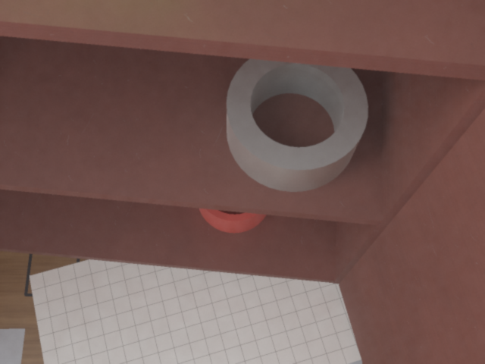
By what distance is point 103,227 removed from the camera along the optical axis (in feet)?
2.416

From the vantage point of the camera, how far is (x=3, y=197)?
748 millimetres

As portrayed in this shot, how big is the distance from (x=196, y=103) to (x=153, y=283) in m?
0.278

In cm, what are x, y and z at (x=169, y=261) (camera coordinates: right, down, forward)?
(-8.8, 9.5, 72.3)

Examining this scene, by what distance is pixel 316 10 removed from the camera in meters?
0.290

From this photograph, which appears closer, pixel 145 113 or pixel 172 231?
pixel 145 113

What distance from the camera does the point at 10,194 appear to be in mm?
749

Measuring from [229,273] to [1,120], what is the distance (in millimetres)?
328

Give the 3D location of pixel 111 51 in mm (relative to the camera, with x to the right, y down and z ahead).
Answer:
(-121, -120, 554)

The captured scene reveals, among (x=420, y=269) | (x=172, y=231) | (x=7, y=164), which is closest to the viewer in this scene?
(x=420, y=269)

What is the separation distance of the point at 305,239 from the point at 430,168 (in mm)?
356

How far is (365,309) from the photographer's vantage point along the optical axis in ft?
2.063

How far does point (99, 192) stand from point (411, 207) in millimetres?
252

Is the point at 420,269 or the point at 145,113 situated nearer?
the point at 420,269

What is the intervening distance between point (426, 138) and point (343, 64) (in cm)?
12.6

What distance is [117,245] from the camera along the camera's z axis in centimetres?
72.8

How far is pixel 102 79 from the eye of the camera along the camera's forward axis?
1.781ft

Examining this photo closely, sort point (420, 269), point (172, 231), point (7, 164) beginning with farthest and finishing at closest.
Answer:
point (172, 231) → point (7, 164) → point (420, 269)

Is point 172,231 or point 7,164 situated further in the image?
point 172,231

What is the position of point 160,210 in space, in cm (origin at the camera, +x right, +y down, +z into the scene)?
(-10.2, 3.5, 74.6)

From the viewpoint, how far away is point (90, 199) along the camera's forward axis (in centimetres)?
74.9

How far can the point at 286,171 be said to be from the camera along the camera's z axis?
1.530 feet

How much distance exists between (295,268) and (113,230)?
0.227 m
